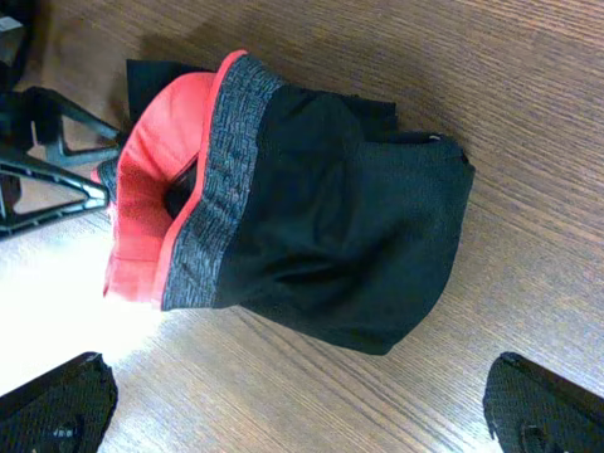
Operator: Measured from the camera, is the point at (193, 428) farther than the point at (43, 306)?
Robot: No.
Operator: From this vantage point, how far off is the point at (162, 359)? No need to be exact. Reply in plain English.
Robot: That's 37cm.
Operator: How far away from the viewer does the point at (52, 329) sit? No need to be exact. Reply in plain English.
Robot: 43cm, roughly.
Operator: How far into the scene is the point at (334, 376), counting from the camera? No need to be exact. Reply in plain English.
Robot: Close to 30cm.
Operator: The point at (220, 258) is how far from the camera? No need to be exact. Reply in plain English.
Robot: 26cm, roughly.
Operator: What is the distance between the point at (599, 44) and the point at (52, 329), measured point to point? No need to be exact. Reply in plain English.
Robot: Roughly 52cm in a straight line.
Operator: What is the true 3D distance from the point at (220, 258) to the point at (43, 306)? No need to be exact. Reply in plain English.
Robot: The distance is about 29cm.
